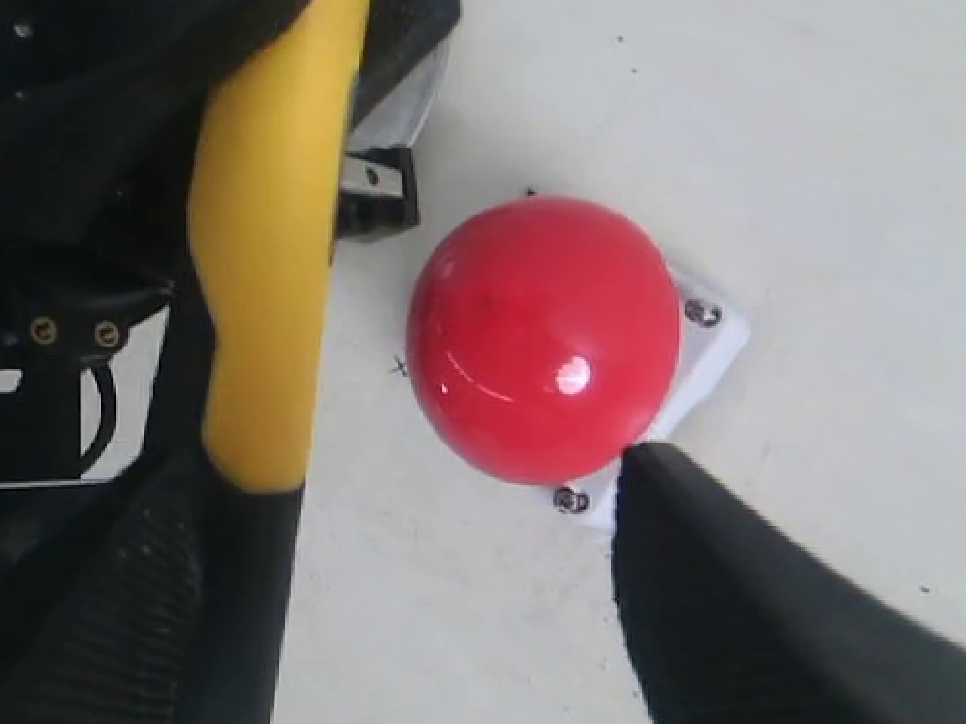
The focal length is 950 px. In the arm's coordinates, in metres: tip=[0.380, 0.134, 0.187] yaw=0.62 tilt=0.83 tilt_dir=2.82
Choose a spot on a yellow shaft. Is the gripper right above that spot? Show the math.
Yellow shaft: pixel (276, 210)
Where the gripper would land: (764, 528)
Gap right in the image ≈ -0.007 m
Gap up in the image ≈ 0.036 m
Image right, in the arm's axes = (cos(yaw), sin(yaw)) = (cos(0.62), sin(0.62)) = (0.814, 0.581)
Image up, in the arm's axes = (-sin(yaw), cos(yaw)) = (-0.581, 0.814)
Move = gap right × image right + gap up × image up = -0.007 × (0.814, 0.581) + 0.036 × (-0.581, 0.814) = (-0.027, 0.025) m
New position = tip + move = (0.380, 0.134) + (-0.027, 0.025) = (0.353, 0.159) m
Distance to move = √((-0.027)² + 0.025²) = 0.037 m
Lined up (within 0.02 m)? 0.037 ≥ 0.02, so no
